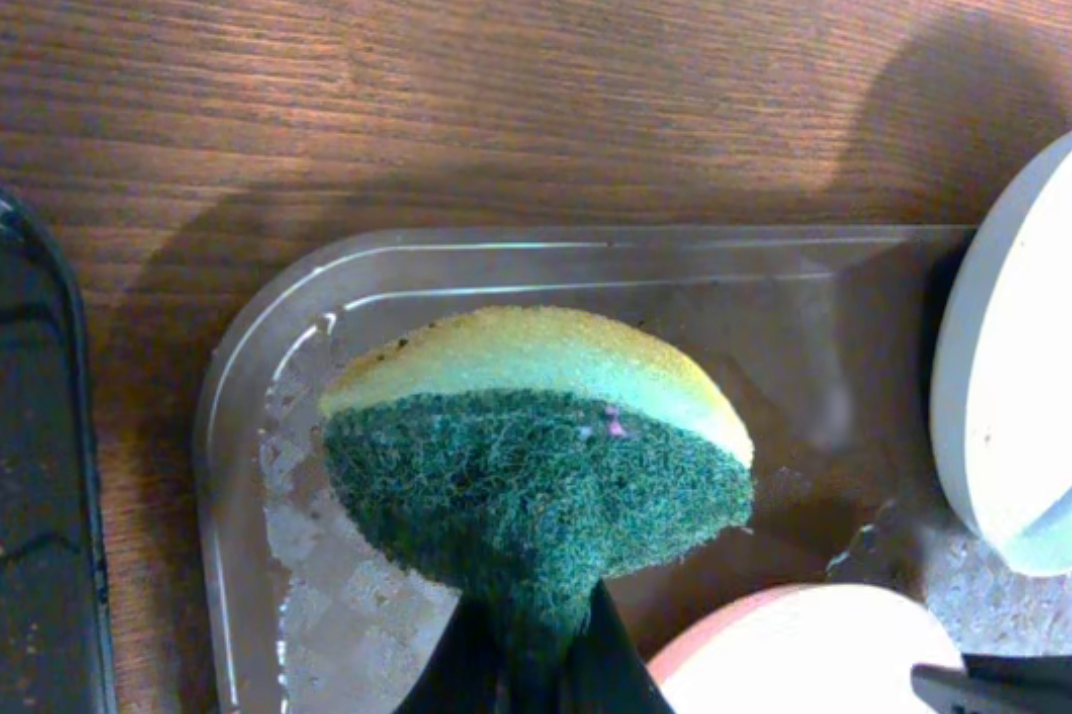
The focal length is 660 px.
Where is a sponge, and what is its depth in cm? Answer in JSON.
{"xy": [537, 443], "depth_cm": 7.8}
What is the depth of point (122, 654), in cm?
14.6
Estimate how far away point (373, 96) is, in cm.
16.0
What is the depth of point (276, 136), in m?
0.152
